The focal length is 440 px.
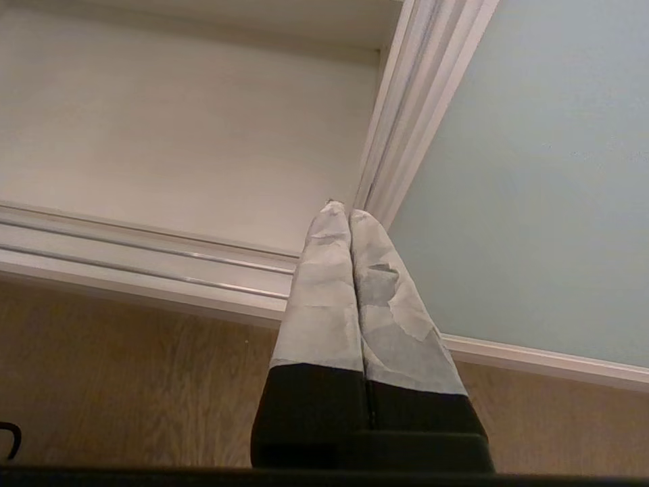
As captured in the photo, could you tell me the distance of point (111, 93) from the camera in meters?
0.785

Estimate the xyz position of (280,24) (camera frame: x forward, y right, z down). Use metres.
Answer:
(0.883, -0.092, -0.450)

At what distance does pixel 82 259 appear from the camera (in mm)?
666

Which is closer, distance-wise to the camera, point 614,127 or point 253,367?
point 614,127

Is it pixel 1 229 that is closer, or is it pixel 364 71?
pixel 1 229

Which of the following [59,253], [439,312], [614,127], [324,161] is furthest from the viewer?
[324,161]

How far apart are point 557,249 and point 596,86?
0.197 m

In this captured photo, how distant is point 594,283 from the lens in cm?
46.5

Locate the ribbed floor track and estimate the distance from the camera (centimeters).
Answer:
(93, 251), 67.2 centimeters

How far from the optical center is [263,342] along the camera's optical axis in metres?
0.706

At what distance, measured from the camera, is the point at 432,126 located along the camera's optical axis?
0.876 ft

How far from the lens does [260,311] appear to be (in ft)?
2.198

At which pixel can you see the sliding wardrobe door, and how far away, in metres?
[566,176], 0.317 metres

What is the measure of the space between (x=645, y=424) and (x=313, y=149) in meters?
0.723

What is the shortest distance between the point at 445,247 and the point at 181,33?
0.739m

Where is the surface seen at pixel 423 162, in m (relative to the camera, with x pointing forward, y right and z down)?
(0.309, 0.069, -0.057)

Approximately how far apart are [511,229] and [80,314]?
651 millimetres

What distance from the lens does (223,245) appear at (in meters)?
0.700

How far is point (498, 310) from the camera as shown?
55.4 cm
